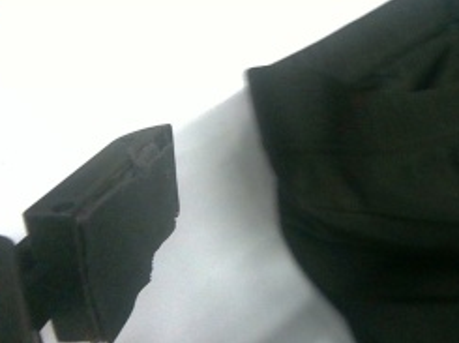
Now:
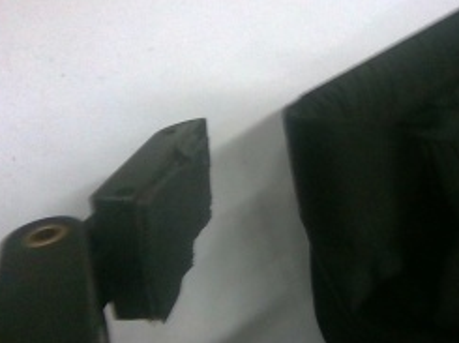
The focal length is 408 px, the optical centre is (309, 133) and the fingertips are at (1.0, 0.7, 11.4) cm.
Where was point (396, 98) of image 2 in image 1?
[345, 69]
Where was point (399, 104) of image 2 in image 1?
[348, 73]
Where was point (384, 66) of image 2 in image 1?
[334, 45]
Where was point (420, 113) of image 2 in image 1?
[365, 80]
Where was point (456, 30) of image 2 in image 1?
[390, 15]
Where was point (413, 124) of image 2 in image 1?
[359, 88]
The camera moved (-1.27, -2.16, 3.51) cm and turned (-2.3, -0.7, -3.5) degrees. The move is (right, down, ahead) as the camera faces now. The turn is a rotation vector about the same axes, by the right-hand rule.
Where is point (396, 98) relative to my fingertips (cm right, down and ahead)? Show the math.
In image 1: (345, 69)
Lens distortion: small
With the camera's turn undone = (345, 69) rotated by (2.3, 0.7, 3.5) degrees = (355, 55)
Disparity in y = 55 - 98 = -43 px
Pixels from centre = 55 - 133 = -78 px
Depth = (focal length · move down - pixels from centre · move ahead) / disparity = (408 · (-2.16) - (-78) · 3.51) / (-43) = (-881.28 - (-273.78)) / (-43) = -607.5 / (-43) = 14.1 cm
Right of the camera = (x - centre x) · depth / focal length = (396 - 309) · 14.1 / 408 = 3.0 cm
Down from the camera = (y - centre y) · depth / focal length = (98 - 133) · 14.1 / 408 = -1.2 cm
From the fingertips = (right, down, depth) - fingertips = (3.0, -1.2, 14.1) - (1.0, 0.7, 11.4) = (2.0, -1.9, 2.7) cm
Between the fingers? no
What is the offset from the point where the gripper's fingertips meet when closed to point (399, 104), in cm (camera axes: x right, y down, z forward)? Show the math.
In image 1: (348, 73)
Lens distortion: small
With the camera's turn undone = (348, 73) rotated by (2.3, 0.7, 3.5) degrees = (357, 59)
Disparity in y = 59 - 104 = -45 px
Pixels from centre = 59 - 133 = -74 px
Depth = (focal length · move down - pixels from centre · move ahead) / disparity = (408 · (-2.16) - (-74) · 3.51) / (-45) = (-881.28 - (-259.74)) / (-45) = -621.54 / (-45) = 13.8 cm
Right of the camera = (x - centre x) · depth / focal length = (399 - 309) · 13.8 / 408 = 3.0 cm
Down from the camera = (y - centre y) · depth / focal length = (104 - 133) · 13.8 / 408 = -1.0 cm
From the fingertips = (right, down, depth) - fingertips = (3.0, -1.0, 13.8) - (1.0, 0.7, 11.4) = (2.0, -1.7, 2.4) cm
Between the fingers? no
